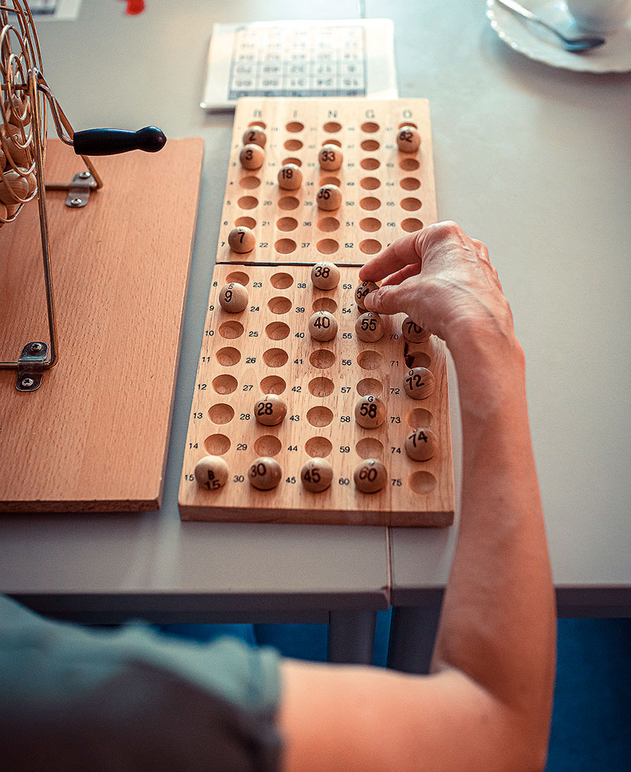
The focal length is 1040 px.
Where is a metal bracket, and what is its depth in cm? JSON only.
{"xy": [31, 366], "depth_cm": 79.3}
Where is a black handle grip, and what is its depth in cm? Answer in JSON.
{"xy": [117, 141], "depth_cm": 80.9}
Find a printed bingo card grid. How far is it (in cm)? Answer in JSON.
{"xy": [300, 60], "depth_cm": 106.9}
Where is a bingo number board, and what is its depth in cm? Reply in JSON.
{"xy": [311, 328], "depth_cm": 80.5}
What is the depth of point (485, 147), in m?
0.987
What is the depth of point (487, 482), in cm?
67.6
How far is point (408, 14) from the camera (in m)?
1.142
